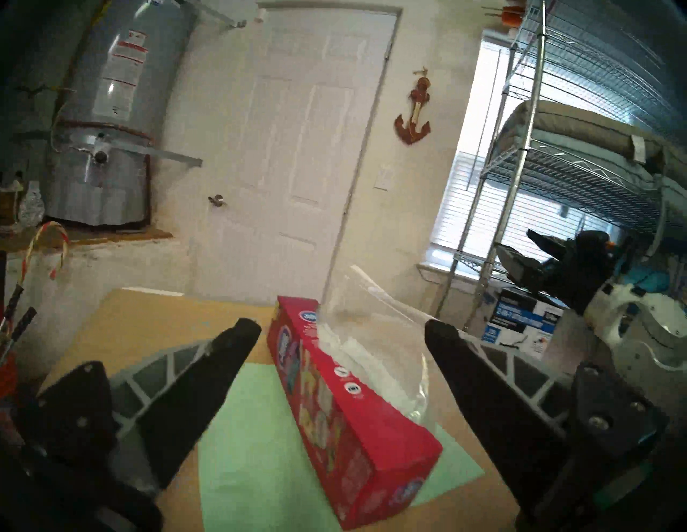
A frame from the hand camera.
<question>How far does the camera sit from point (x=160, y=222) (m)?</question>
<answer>Roughly 1.582 m</answer>
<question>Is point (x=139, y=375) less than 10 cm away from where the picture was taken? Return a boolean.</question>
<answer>True</answer>
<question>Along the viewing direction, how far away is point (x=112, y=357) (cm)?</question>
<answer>Roughly 26.4 cm</answer>
